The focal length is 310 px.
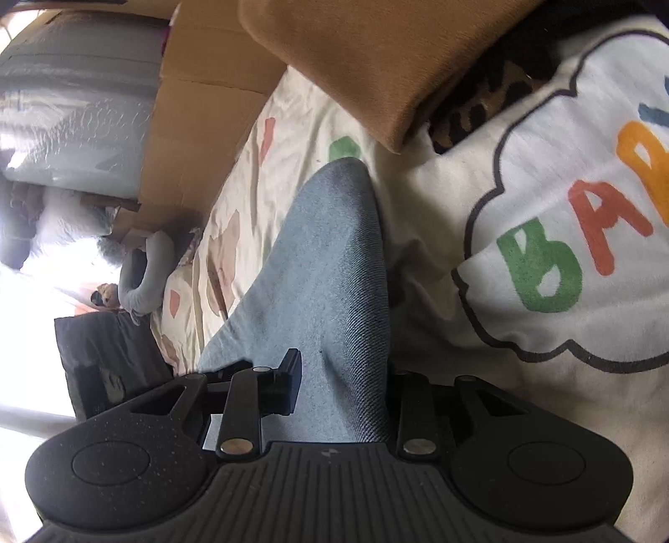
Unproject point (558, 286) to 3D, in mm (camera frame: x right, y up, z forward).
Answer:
(82, -1, 92)

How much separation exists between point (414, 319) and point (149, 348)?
3.182ft

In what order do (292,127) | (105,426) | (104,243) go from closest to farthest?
1. (105,426)
2. (292,127)
3. (104,243)

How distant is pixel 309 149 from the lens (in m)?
0.282

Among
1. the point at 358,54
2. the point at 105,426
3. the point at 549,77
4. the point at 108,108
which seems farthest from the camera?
the point at 108,108

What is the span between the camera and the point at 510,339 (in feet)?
0.358

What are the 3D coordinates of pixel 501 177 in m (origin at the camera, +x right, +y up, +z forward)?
(0.074, 0.048, 0.117)

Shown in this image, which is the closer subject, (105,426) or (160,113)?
(105,426)

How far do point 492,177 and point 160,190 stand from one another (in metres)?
0.847

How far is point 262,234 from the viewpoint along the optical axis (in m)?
0.366

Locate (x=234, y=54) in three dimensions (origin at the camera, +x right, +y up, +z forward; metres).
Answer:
(-0.159, 0.365, 0.372)

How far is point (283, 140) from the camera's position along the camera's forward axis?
35.7 centimetres

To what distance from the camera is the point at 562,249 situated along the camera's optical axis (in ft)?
0.303

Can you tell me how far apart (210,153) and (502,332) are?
0.697m

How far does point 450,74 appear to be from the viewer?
0.103 m

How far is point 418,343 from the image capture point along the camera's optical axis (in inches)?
5.81

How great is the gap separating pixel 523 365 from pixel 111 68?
32.85 inches

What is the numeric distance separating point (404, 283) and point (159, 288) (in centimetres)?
84.0

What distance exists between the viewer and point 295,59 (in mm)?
147

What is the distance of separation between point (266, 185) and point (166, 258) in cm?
58.6

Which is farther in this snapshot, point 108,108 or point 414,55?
point 108,108

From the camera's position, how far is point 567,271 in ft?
0.295

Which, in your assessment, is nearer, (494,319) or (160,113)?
(494,319)
